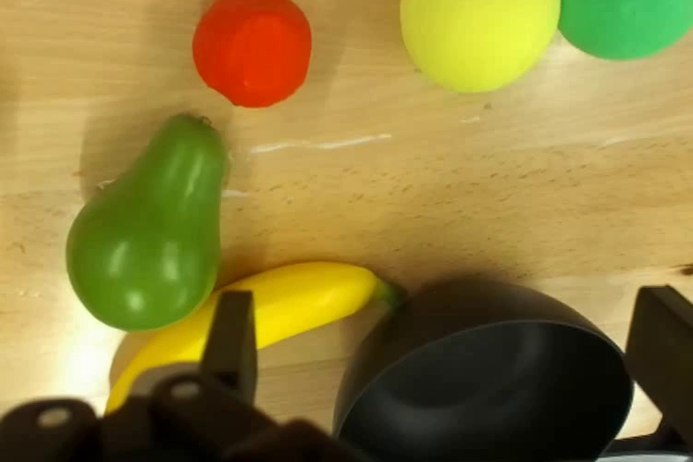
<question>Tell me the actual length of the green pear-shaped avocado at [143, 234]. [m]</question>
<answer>0.084 m</answer>
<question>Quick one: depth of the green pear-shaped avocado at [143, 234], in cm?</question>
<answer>27.0 cm</answer>
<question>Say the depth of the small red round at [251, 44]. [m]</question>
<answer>0.251 m</answer>
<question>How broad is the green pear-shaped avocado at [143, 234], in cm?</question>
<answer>5.7 cm</answer>
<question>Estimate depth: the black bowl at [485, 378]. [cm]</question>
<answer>42.0 cm</answer>
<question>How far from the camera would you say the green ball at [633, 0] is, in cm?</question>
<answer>25.1 cm</answer>
